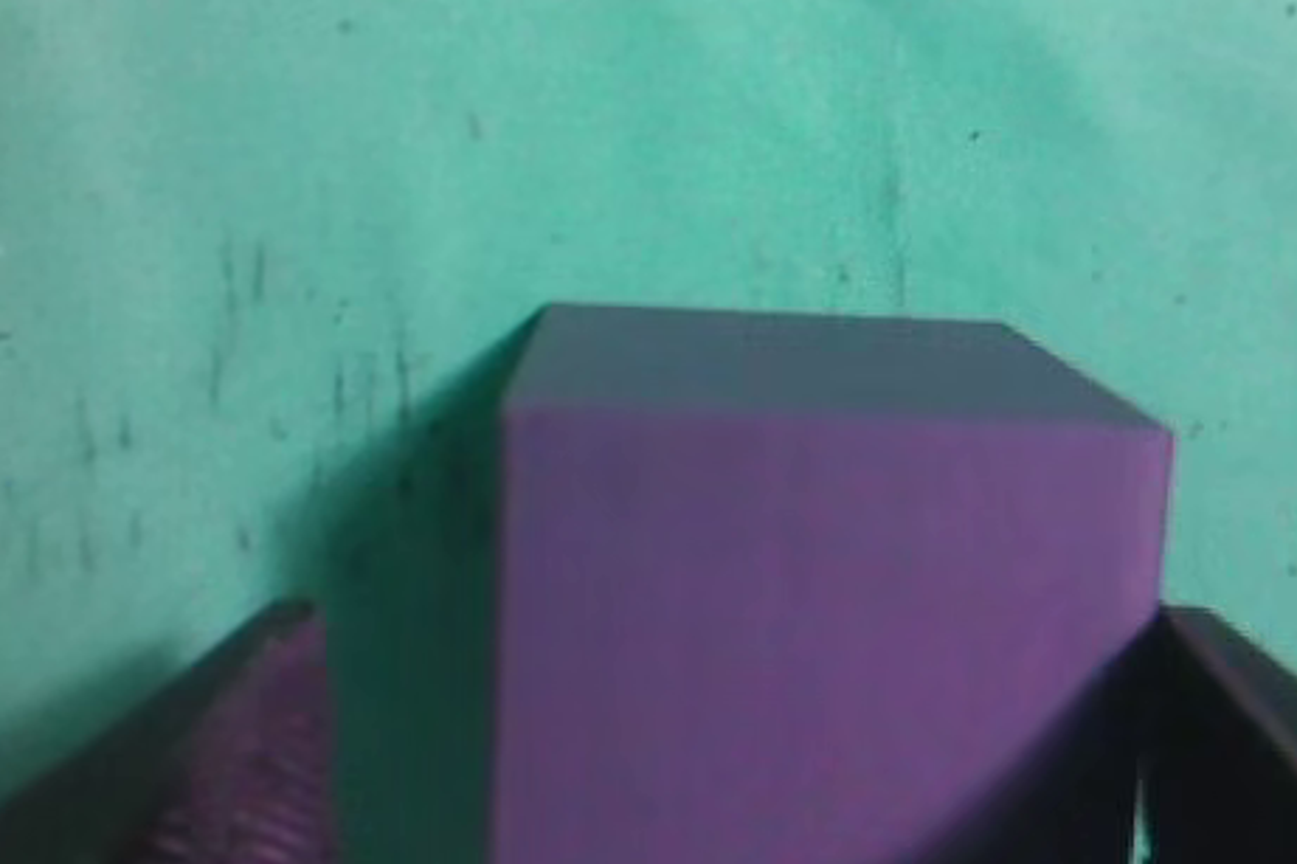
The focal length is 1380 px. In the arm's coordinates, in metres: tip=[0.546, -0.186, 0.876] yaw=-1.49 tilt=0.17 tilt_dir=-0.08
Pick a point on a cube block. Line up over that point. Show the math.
Cube block: pixel (822, 662)
Spot straight below the gripper: (724, 590)
Offset right in the picture ≈ 0.008 m
Offset up in the picture ≈ -0.005 m
Picture right, in the arm's axes = (cos(yaw), sin(yaw)) = (cos(-1.49), sin(-1.49)) = (0.081, -0.997)
Picture up, in the arm's axes = (-sin(yaw), cos(yaw)) = (0.997, 0.081)
Move = offset right × picture right + offset up × picture up = 0.008 × (0.081, -0.997) + (-0.005) × (0.997, 0.081) = (-0.004, -0.008) m
Goal = tip + move = (0.546, -0.186) + (-0.004, -0.008) = (0.542, -0.194) m
Distance to move = √((-0.004)² + (-0.008)²) = 0.009 m
Lined up before moving (within 0.02 m)? 0.009 < 0.02, so yes
